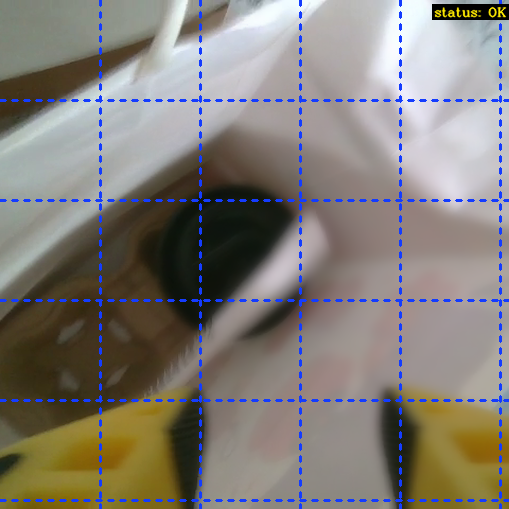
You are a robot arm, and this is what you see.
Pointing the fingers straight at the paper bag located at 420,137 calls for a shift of 4 cm right and 5 cm up.
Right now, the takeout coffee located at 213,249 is 14 cm from the gripper tips.
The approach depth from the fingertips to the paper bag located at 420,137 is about 8 cm.
